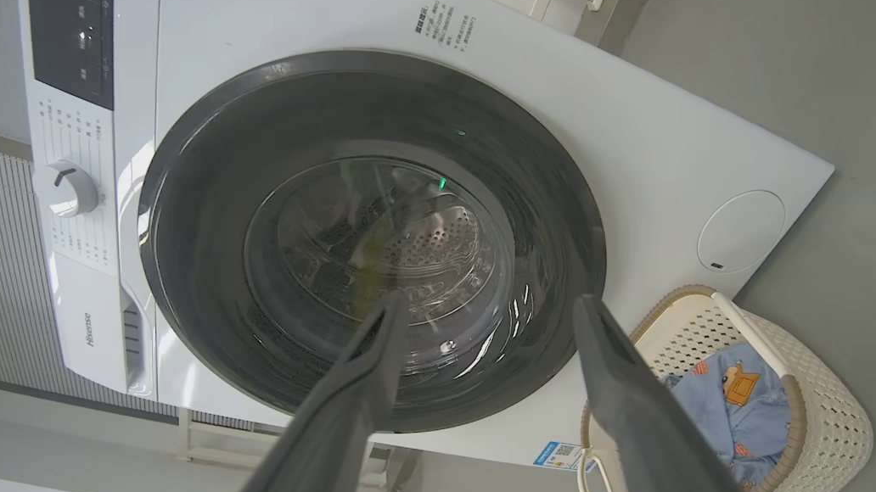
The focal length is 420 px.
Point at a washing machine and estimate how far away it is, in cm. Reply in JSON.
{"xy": [326, 135], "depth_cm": 37.0}
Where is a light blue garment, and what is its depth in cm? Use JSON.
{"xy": [752, 426], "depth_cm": 41.0}
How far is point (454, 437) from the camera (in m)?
0.602
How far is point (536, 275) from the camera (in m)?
0.443
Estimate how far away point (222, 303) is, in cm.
44.7
